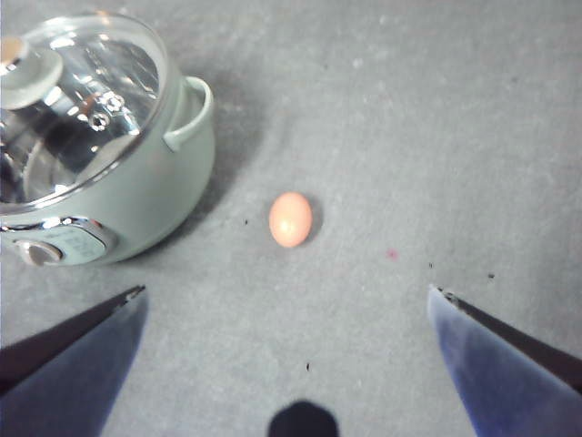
Question: How long is a straight line from the fingertips to the lid?
Answer: ~40.7 cm

Question: How far ahead of the fingertips, along the gripper's axis, is the egg?
Answer: ~25.2 cm

Question: How far should you strafe to line up with the egg?
Answer: 0.8 cm left

